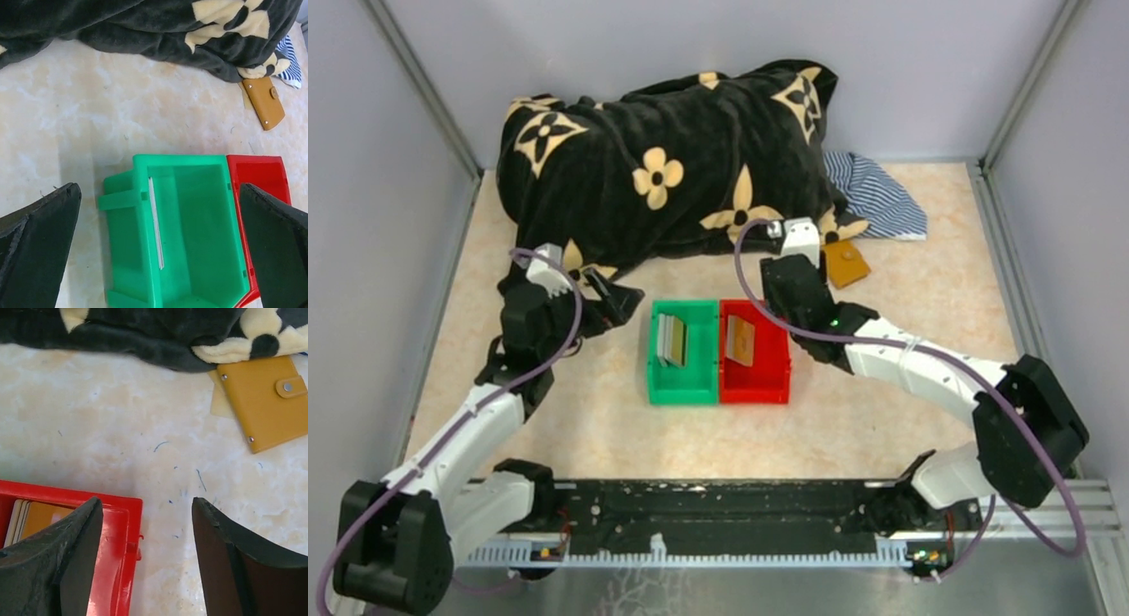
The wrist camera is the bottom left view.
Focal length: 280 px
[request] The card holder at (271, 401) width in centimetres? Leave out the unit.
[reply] 8.2
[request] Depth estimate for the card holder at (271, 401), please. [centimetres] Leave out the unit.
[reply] 28.6
